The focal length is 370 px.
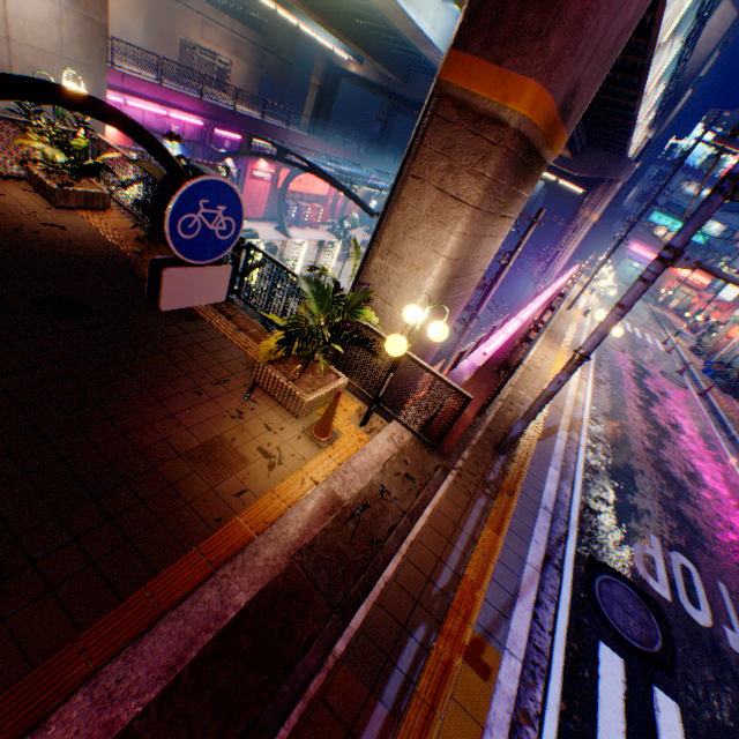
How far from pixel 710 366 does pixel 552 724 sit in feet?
92.8

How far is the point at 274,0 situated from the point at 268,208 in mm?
13689

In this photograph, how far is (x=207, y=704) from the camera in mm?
2768

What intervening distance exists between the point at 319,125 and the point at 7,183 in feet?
137

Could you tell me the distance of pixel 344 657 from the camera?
3484mm

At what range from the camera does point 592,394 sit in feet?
40.9

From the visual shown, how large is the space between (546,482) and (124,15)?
160 ft

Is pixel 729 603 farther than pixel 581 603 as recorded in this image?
Yes

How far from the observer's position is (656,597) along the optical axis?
19.8 ft

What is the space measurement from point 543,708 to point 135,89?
90.3 feet

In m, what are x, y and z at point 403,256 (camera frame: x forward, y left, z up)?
(6.11, -0.56, 1.86)

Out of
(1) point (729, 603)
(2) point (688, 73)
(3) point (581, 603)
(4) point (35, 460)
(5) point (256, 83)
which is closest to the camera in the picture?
(4) point (35, 460)

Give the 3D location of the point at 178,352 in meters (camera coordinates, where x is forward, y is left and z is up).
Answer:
(5.59, 2.89, 0.25)

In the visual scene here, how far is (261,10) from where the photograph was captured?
135ft

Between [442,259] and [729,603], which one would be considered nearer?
[442,259]

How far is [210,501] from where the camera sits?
13.0 feet

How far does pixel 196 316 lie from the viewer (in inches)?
255

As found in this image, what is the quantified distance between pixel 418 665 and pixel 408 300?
488 cm

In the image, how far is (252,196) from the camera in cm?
2877

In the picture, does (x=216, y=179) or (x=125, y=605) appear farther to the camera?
(x=125, y=605)

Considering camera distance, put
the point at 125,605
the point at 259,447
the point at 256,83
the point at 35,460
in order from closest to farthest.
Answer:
1. the point at 125,605
2. the point at 35,460
3. the point at 259,447
4. the point at 256,83

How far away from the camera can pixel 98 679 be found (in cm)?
259

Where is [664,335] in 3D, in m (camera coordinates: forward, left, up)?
(29.95, -23.92, 2.76)
